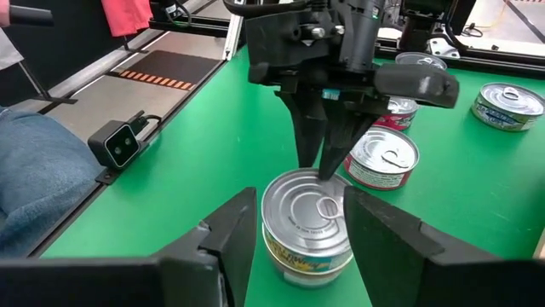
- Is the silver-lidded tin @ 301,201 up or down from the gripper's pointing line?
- For pointing at the silver-lidded tin @ 301,201, the required vertical shift in gripper coordinates is down.
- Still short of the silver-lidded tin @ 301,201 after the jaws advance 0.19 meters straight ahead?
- No
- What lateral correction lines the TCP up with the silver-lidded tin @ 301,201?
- For the silver-lidded tin @ 301,201: 14 millimeters to the right.
